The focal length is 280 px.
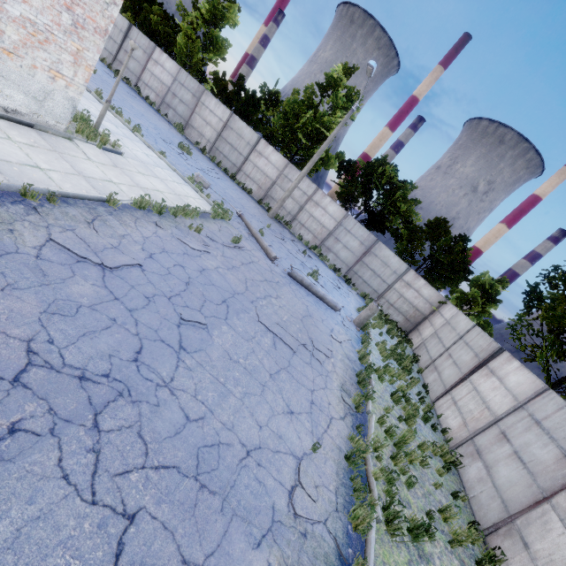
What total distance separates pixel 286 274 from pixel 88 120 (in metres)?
9.12

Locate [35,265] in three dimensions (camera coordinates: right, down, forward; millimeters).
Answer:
(-3930, -274, 4500)

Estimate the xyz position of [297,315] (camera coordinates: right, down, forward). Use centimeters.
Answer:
(52, 115, 1006)

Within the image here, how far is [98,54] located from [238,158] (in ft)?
48.0

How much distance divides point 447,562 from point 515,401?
5856 mm

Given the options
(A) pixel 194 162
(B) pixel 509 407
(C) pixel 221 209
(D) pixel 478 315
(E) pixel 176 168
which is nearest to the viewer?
(B) pixel 509 407

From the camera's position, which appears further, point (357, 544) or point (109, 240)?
point (109, 240)

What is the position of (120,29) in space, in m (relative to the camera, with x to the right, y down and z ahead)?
(-13.16, -20.55, 22.95)

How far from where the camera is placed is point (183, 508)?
3.33 m

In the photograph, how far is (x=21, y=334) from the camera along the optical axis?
3.60m

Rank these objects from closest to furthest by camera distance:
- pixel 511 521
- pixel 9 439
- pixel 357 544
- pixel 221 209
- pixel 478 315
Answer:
1. pixel 9 439
2. pixel 357 544
3. pixel 511 521
4. pixel 221 209
5. pixel 478 315

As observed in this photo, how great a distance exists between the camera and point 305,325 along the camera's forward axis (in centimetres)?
981

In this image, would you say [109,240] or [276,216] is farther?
[276,216]

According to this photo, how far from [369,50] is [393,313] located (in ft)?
285

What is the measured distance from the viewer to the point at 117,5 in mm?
7348

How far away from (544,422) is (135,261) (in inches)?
456

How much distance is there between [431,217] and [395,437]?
8142 cm

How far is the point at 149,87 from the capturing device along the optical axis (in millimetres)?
23141

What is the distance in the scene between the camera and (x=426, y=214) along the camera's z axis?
7738 cm

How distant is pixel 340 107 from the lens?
20469mm

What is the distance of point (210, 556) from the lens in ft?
10.4

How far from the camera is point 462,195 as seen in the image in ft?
247

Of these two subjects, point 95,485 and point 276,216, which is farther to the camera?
point 276,216
